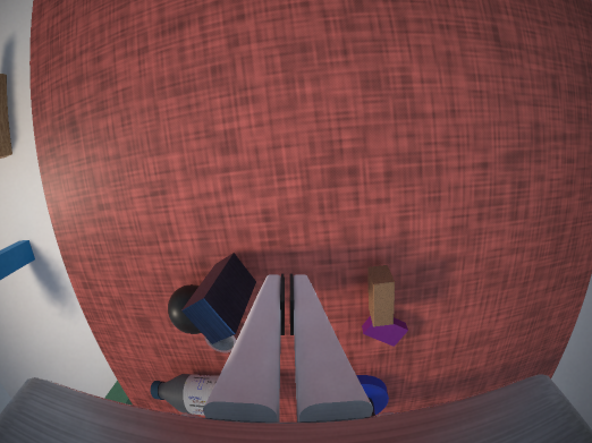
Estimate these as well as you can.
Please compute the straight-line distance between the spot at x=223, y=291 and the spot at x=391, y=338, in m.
0.20
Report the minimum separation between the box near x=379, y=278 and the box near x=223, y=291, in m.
0.12
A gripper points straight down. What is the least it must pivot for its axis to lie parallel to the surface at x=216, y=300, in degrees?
0
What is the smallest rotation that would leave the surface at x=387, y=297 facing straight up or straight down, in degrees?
0
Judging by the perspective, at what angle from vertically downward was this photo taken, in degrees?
18
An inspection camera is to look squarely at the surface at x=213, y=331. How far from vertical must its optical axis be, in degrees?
0
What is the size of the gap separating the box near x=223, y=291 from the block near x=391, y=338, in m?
0.14
